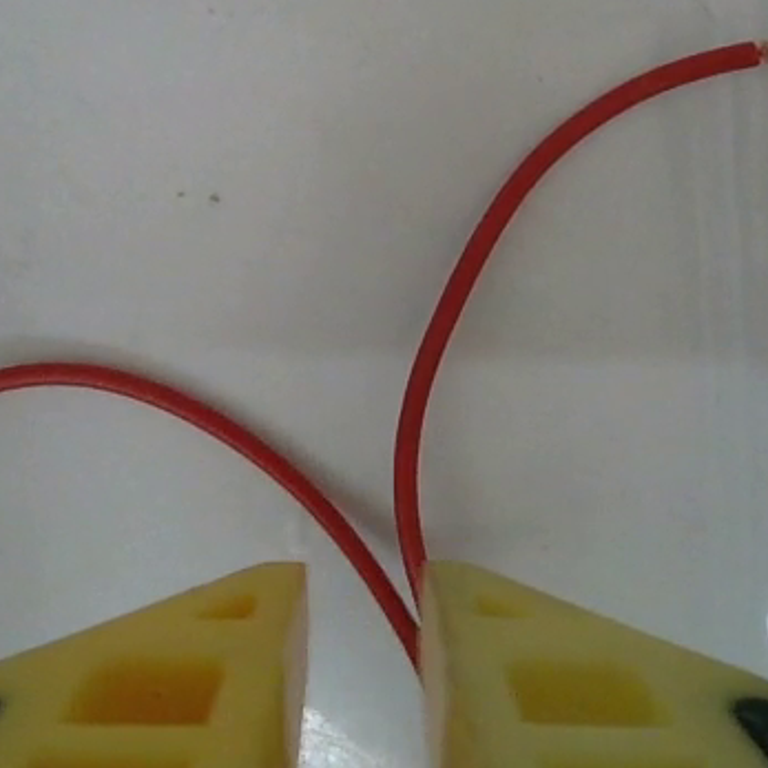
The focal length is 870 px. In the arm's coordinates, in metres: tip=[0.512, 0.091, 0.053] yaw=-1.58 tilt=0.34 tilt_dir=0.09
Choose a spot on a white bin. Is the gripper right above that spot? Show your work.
White bin: pixel (204, 29)
Where the gripper would land: (372, 513)
Gap right in the picture ≈ -0.023 m
Gap up in the picture ≈ 0.065 m
Picture right, in the arm's axes = (cos(yaw), sin(yaw)) = (cos(-1.58), sin(-1.58)) = (-0.009, -1.000)
Picture up, in the arm's axes = (-sin(yaw), cos(yaw)) = (1.000, -0.009)
Move = gap right * picture right + gap up * picture up = -0.023 * (-0.009, -1.000) + 0.065 * (1.000, -0.009) = (0.065, 0.022) m
Goal = tip + move = (0.512, 0.091) + (0.065, 0.022) = (0.577, 0.113) m
Length of the move = sqrt(0.065^2 + 0.022^2) = 0.069 m
Lined up (within 0.02 m)? 0.069 >= 0.02, so no
